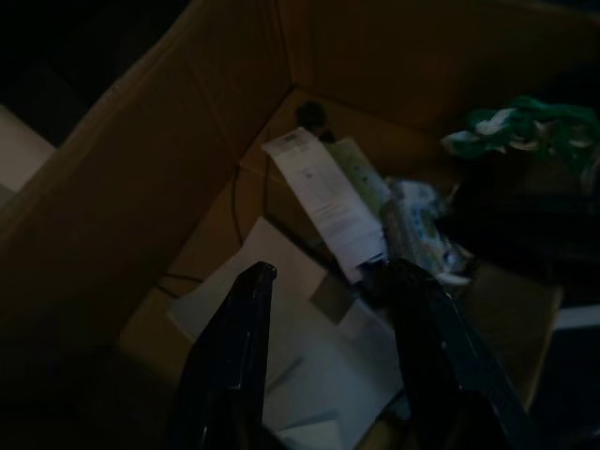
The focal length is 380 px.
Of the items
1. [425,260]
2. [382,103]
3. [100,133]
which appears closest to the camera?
[100,133]

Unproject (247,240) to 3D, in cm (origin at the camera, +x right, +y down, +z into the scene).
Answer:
(-5.6, 1.6, 38.2)

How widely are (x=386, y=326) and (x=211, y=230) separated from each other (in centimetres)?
20.6

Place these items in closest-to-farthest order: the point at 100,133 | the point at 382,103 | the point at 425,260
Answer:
the point at 100,133 < the point at 425,260 < the point at 382,103

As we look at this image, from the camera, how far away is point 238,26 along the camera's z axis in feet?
1.127

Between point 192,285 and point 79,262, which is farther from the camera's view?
point 192,285

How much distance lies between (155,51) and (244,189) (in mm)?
173

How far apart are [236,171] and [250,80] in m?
0.099

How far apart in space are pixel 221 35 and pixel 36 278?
0.785 feet

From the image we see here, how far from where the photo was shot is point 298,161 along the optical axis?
38.3 cm

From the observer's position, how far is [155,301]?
15.06 inches

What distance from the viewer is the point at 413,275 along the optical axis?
0.312 feet

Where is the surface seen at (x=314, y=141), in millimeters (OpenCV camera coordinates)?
(11, -85, 392)

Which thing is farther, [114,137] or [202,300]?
[202,300]

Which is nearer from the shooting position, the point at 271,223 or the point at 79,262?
the point at 79,262

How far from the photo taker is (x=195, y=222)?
40.8cm

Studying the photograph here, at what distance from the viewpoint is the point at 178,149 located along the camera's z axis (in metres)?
0.338

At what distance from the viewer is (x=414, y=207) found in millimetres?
358

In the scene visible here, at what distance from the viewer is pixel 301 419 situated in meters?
0.313

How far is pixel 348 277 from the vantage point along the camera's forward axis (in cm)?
34.9

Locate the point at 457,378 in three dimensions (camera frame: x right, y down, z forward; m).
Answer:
(0.026, 0.026, 0.064)

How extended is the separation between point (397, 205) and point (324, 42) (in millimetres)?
184

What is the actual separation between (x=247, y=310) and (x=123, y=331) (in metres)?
0.344
